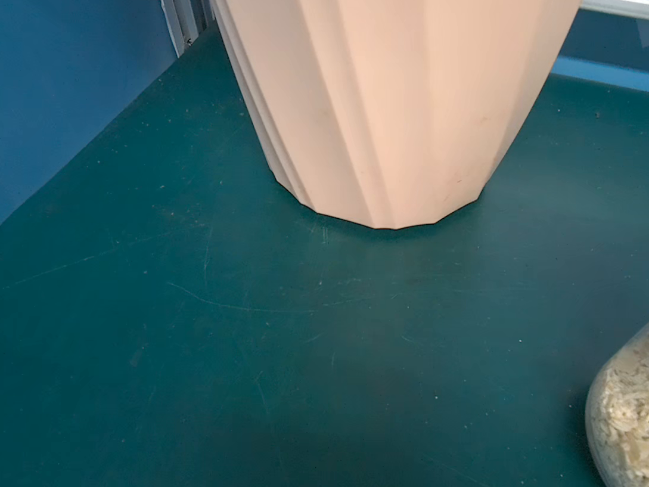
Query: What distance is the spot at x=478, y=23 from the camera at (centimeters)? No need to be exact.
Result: 13 centimeters
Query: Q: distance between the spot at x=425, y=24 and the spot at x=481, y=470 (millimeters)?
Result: 152 millimeters
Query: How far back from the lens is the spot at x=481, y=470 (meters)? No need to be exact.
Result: 0.15 meters
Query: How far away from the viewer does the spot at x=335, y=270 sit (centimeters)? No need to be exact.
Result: 21 centimeters
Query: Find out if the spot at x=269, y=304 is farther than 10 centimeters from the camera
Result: yep
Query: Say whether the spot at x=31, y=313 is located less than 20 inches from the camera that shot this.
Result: yep
